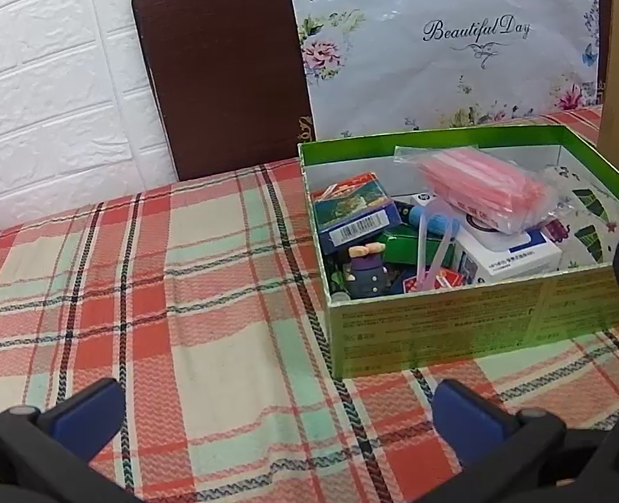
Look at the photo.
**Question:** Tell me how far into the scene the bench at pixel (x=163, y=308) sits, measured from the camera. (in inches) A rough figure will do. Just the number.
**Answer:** 14

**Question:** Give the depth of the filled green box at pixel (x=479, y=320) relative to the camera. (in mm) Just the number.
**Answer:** 273

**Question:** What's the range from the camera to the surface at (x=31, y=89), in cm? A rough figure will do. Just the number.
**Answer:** 45

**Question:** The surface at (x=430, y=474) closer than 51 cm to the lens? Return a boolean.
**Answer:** True

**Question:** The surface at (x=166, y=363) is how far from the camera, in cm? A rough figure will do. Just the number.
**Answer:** 32

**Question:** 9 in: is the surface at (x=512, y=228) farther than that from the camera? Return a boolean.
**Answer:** True

